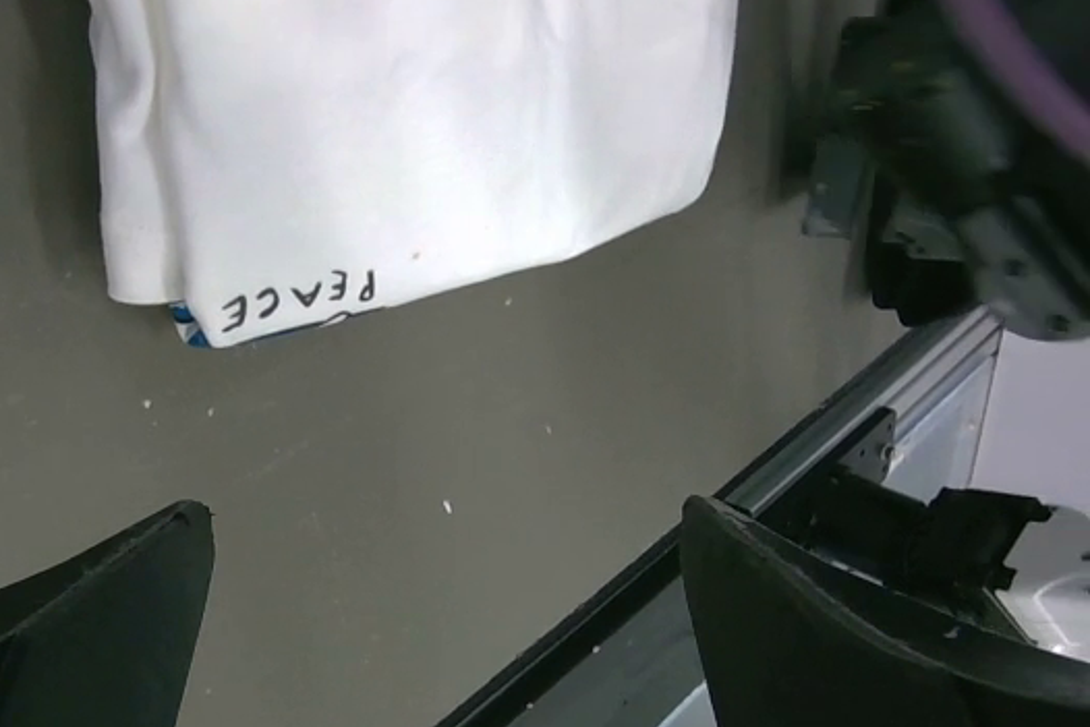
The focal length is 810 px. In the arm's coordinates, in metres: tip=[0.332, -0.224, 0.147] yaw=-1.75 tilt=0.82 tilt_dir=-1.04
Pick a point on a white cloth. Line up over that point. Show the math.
White cloth: pixel (359, 112)
Where the gripper would land: (172, 358)
Offset right in the image ≈ 0.042 m
Offset up in the image ≈ 0.070 m
Image right, in the arm's axes = (cos(yaw), sin(yaw)) = (cos(-1.75), sin(-1.75)) = (-0.178, -0.984)
Image up, in the arm's axes = (-sin(yaw), cos(yaw)) = (0.984, -0.178)
Move = offset right × image right + offset up × image up = 0.042 × (-0.178, -0.984) + 0.070 × (0.984, -0.178) = (0.061, -0.054) m
Goal = tip + move = (0.332, -0.224) + (0.061, -0.054) = (0.393, -0.278) m
Length of the move = √(0.061² + (-0.054)²) = 0.081 m
Lined up to begin with (within 0.02 m)? 0.081 ≥ 0.02, so no
